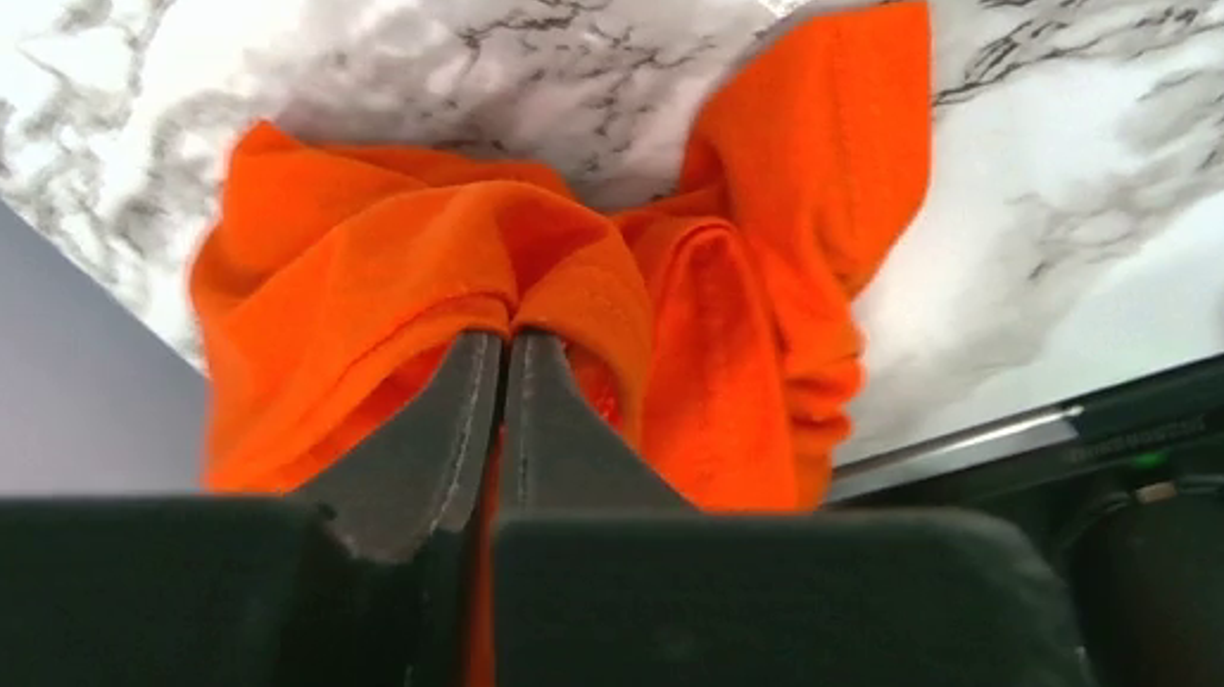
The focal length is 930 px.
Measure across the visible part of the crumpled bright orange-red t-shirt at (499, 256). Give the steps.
True span ≈ 16.9 cm
Edges: (198, 256), (887, 256)
Span in the image = 887 − 198 = 689 px
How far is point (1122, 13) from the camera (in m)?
0.173
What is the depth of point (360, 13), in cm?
22.0
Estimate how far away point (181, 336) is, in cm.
31.6
